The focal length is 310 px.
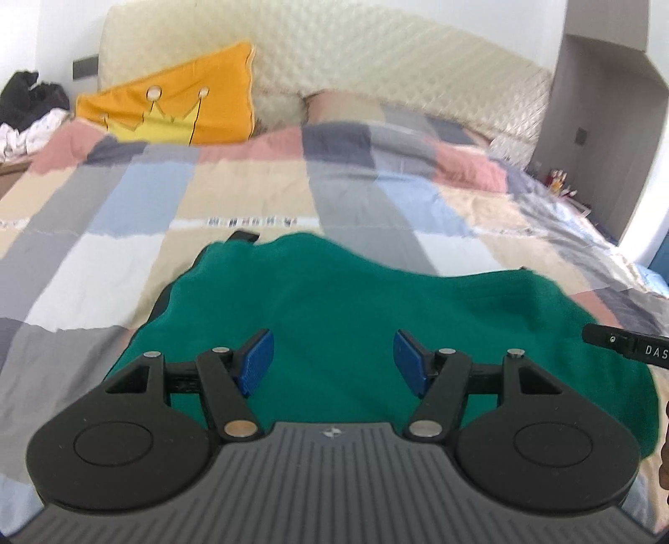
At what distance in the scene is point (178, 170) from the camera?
22.95 inches

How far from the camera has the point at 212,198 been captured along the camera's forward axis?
1.722ft

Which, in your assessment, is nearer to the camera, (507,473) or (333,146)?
(507,473)

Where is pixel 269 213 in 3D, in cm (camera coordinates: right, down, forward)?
(-10.7, -8.1, 51.3)

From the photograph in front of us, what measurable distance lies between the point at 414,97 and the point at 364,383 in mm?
1033

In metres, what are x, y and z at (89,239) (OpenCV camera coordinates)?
(-0.373, -0.034, 0.374)

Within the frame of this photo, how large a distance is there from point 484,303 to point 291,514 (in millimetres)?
338

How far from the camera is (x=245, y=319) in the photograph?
0.851 feet

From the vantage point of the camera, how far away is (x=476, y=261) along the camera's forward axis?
51.1 centimetres

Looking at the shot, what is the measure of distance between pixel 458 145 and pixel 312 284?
0.813 metres

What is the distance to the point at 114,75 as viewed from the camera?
748 mm

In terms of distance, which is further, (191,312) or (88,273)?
(88,273)

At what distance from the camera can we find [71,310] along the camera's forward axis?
270 millimetres

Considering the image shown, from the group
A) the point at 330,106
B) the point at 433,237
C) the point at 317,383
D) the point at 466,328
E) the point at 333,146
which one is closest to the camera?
the point at 317,383

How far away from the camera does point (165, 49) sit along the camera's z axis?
74.9 centimetres

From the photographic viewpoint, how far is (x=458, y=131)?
3.176 ft

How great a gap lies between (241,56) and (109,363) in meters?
0.884

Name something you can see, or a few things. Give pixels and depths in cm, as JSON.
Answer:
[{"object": "checked quilt", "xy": [125, 201], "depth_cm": 47.5}, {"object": "cream padded headboard", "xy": [376, 54], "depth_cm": 88.4}, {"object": "orange crown cushion", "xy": [175, 104], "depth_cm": 72.9}, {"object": "green garment", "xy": [356, 301], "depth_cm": 29.2}]
